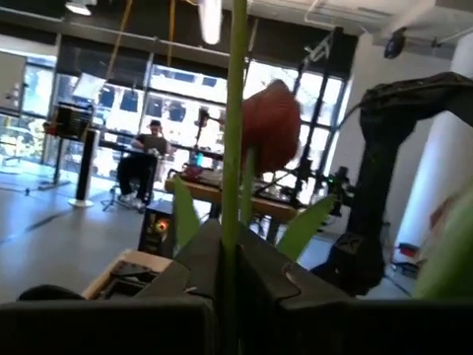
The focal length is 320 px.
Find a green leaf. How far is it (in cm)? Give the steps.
Location: (302, 230)
Opposite edges: (297, 216), (317, 231)
Span in the image = √((317 − 297)² + (231 − 216)²) = 25 px
Actual span ≈ 1.1 cm
Depth = focal length × actual span / span in the image = 320 × 1.1 / 25 = 14.1 cm
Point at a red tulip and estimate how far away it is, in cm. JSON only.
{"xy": [271, 128], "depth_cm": 13.3}
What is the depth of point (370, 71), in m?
4.391
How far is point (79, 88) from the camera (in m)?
4.319
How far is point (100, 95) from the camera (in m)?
4.411
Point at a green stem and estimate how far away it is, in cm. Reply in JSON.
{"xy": [234, 231], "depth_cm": 9.1}
